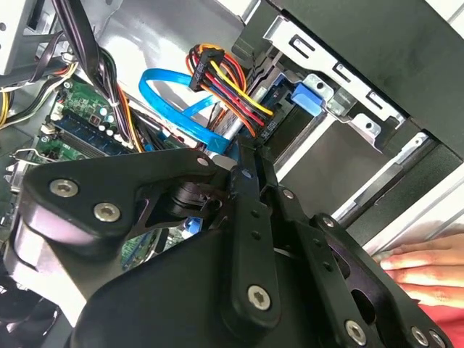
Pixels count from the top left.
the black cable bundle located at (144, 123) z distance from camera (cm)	26.2
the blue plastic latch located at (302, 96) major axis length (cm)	1.6
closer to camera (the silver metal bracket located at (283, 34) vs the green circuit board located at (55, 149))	silver metal bracket
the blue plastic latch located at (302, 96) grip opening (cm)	1.0
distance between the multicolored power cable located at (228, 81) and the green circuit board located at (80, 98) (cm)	21.3
